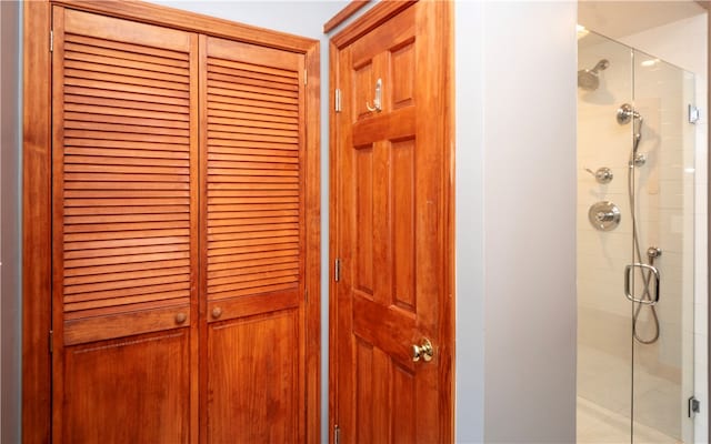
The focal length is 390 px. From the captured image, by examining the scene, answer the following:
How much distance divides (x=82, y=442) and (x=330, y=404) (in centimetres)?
90

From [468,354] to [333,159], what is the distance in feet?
3.14

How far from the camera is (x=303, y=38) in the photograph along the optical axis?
5.35 feet

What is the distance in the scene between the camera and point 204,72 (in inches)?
56.5

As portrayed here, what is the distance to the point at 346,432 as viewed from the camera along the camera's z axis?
1.62 m

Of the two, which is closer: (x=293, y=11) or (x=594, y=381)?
(x=293, y=11)

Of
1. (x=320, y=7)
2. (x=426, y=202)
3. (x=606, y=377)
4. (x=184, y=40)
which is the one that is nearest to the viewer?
(x=426, y=202)

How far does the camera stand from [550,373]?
3.72 feet

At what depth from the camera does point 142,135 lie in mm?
1350

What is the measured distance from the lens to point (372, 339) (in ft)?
4.79

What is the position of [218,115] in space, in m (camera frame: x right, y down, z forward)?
(-0.52, -0.40, 1.47)

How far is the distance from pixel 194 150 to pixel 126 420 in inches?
38.5

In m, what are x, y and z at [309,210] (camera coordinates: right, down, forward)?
(-0.20, -0.05, 1.67)

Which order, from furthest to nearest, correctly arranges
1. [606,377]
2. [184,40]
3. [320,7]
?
[606,377]
[320,7]
[184,40]

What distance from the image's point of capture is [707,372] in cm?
196

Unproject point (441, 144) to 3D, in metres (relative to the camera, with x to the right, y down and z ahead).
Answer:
(0.25, -0.22, 1.12)

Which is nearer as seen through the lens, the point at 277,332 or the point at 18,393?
the point at 18,393

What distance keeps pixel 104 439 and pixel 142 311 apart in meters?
0.44

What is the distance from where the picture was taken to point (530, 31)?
108 cm

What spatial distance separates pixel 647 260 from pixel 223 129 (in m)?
2.40

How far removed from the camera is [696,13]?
1.89 metres

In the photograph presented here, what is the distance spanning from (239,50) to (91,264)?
0.94 metres

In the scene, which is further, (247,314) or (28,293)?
(247,314)
